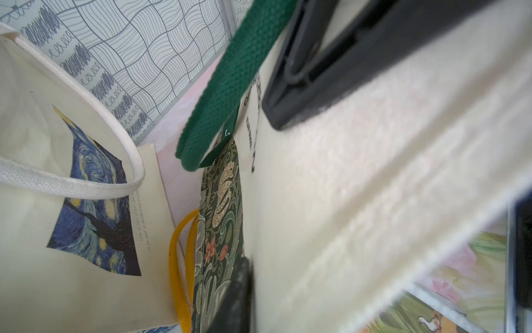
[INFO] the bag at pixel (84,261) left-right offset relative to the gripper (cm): 17.3 to the left
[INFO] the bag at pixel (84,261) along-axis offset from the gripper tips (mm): 59
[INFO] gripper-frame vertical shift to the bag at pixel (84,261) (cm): 7.5 down
